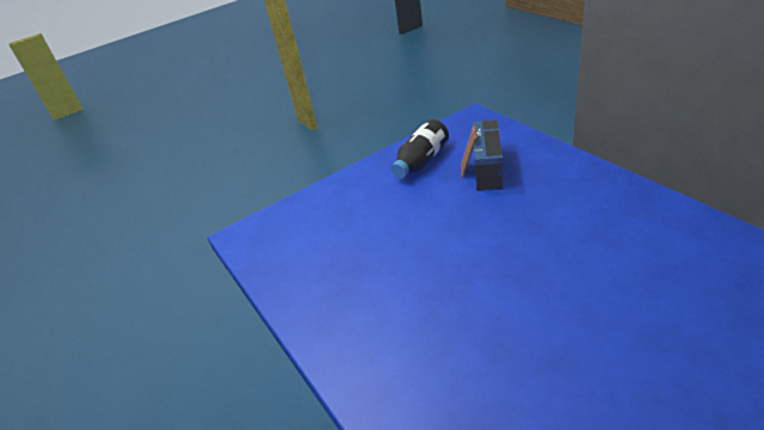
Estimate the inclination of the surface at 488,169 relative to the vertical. Around 0°
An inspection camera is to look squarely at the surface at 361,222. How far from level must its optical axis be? Around 90°
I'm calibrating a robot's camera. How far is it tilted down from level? Around 38°
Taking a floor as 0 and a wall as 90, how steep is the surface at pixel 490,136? Around 0°
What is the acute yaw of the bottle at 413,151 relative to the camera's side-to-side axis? Around 56°
